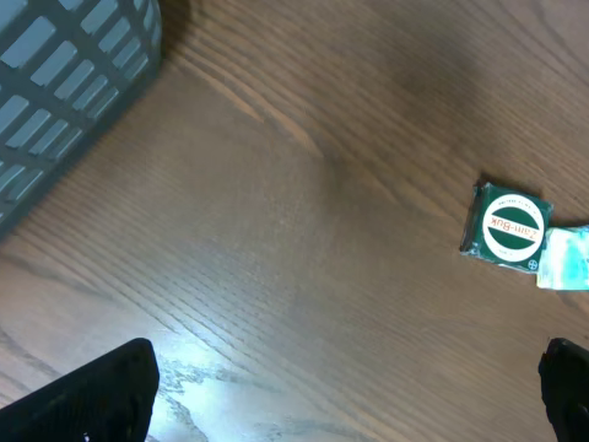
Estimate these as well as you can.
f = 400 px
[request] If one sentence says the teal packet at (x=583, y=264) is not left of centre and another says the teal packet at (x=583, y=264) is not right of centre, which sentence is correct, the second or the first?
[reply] the first
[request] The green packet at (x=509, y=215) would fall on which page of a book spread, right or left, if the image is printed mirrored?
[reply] left
